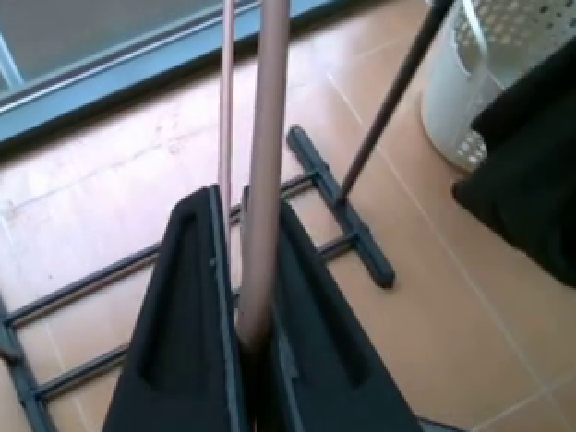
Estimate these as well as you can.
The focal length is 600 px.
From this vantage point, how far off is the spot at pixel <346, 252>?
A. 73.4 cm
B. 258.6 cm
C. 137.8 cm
C.
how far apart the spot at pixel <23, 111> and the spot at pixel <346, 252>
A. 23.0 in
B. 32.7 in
B.
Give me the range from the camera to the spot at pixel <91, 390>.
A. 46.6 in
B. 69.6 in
A.
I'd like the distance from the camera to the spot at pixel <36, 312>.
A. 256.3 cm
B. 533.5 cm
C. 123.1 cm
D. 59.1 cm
C.
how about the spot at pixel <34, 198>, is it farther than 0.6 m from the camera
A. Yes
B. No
A.
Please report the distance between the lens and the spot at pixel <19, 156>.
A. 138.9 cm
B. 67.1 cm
A.
